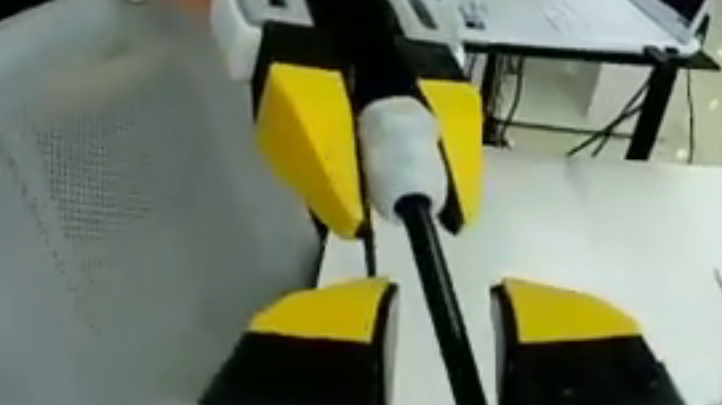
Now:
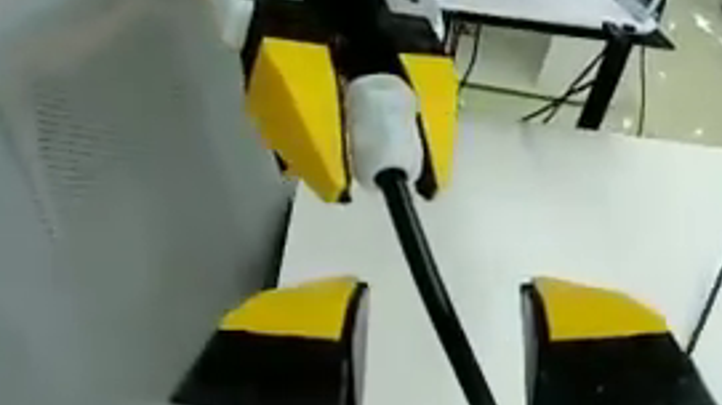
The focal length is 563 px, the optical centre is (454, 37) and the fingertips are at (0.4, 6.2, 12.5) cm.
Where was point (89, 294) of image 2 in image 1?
[101, 335]
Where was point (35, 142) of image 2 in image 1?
[44, 182]
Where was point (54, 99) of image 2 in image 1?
[62, 140]
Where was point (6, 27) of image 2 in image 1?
[5, 64]
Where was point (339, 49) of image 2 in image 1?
[353, 76]
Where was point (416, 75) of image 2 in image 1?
[437, 100]
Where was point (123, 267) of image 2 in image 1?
[139, 309]
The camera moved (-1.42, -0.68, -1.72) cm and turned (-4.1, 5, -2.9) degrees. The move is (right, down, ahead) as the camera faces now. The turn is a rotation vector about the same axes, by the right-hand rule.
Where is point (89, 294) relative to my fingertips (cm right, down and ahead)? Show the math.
In image 1: (101, 335)
Lens distortion: too large to triangulate
Estimated depth ≈ 21.0 cm
Right of the camera ≈ -17.8 cm
Down from the camera ≈ 12.5 cm
Offset = (right, down, depth) - fingertips = (-17.8, 12.5, 21.0) - (0.4, 6.2, 12.5) = (-18.2, 6.3, 8.5) cm
Between the fingers? no
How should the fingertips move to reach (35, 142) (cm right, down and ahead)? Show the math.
In image 1: (44, 182)
Lens distortion: too large to triangulate
Estimated depth ≈ 20.0 cm
Right of the camera ≈ -19.0 cm
Down from the camera ≈ 4.8 cm
Offset = (right, down, depth) - fingertips = (-19.0, 4.8, 20.0) - (0.4, 6.2, 12.5) = (-19.4, -1.4, 7.5) cm
Between the fingers? no
